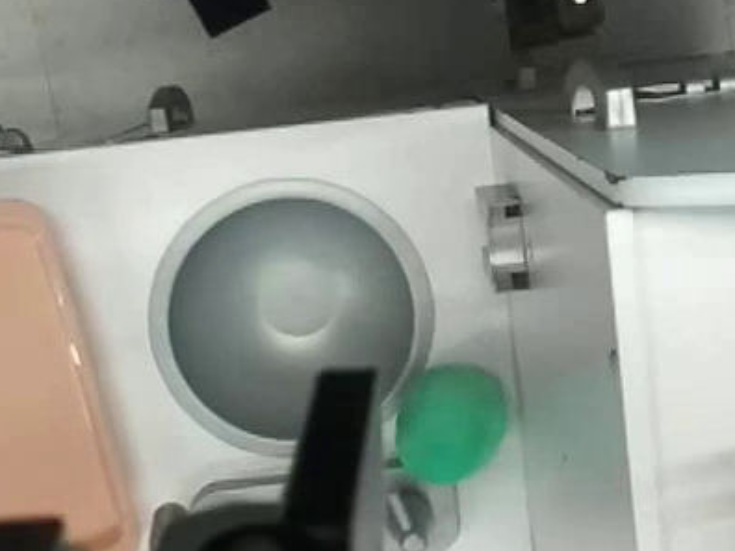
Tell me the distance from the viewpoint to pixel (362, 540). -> Approx. 13.1cm.
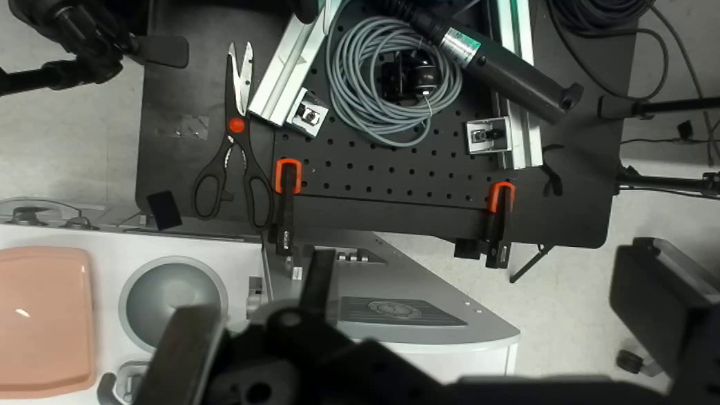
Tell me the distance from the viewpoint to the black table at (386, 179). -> Approx. 59.4cm.
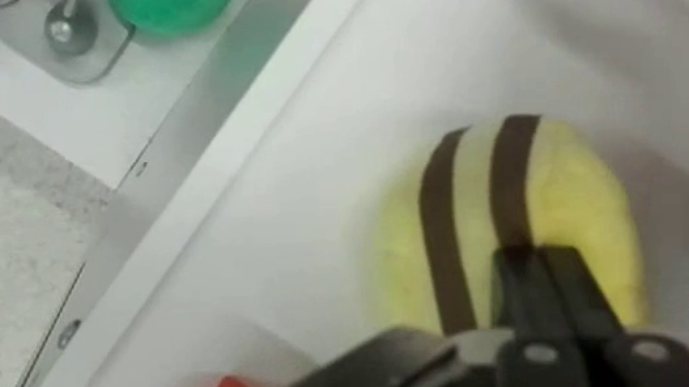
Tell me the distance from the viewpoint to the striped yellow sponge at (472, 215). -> Approx. 17.3cm.
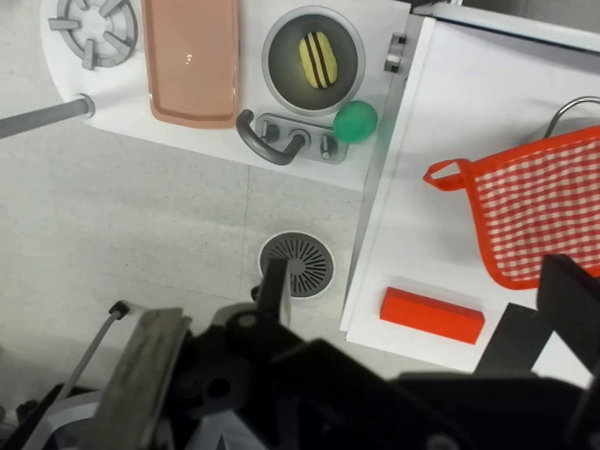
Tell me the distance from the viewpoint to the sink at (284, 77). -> Approx. 74.4cm.
